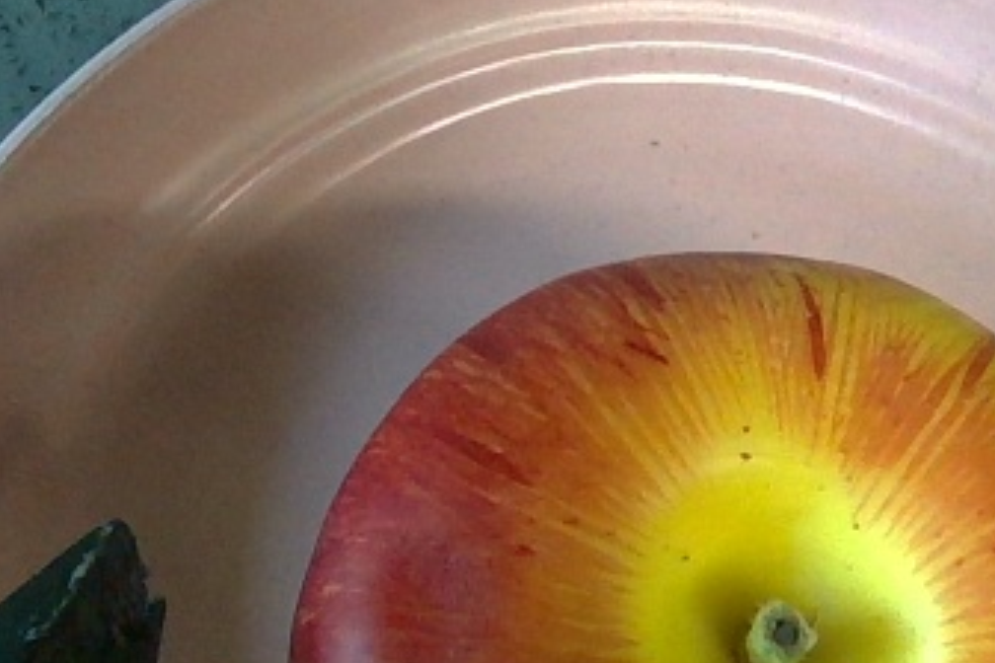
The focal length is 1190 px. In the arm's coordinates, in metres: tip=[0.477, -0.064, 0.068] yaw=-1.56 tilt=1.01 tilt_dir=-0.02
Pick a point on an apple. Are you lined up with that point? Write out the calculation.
Apple: at (747, 634)
Going straight down, the gripper lands at: (618, 538)
Error right in the picture ≈ 0.004 m
Error up in the picture ≈ -0.013 m
Picture right, in the arm's axes = (cos(yaw), sin(yaw)) = (cos(-1.56), sin(-1.56)) = (0.011, -1.000)
Picture up, in the arm's axes = (-sin(yaw), cos(yaw)) = (1.000, 0.011)
Move = error right · picture right + error up · picture up = 0.004 · (0.011, -1.000) + (-0.013) · (1.000, 0.011) = (-0.013, -0.004) m
New position = tip + move = (0.477, -0.064) + (-0.013, -0.004) = (0.464, -0.068) m
Length of the move = √((-0.013)² + (-0.004)²) = 0.014 m
Lined up (within 0.02 m)? 0.014 < 0.02, so yes
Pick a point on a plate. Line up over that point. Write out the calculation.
Plate: at (493, 81)
Going straight down, the gripper lands at: (618, 538)
Error right in the picture ≈ -0.011 m
Error up in the picture ≈ 0.069 m
Picture right, in the arm's axes = (cos(yaw), sin(yaw)) = (cos(-1.56), sin(-1.56)) = (0.011, -1.000)
Picture up, in the arm's axes = (-sin(yaw), cos(yaw)) = (1.000, 0.011)
Move = error right · picture right + error up · picture up = -0.011 · (0.011, -1.000) + 0.069 · (1.000, 0.011) = (0.069, 0.012) m
New position = tip + move = (0.477, -0.064) + (0.069, 0.012) = (0.546, -0.052) m
Length of the move = √(0.069² + 0.012²) = 0.070 m
Lined up before the move (within 0.02 m)? 0.070 ≥ 0.02, so no
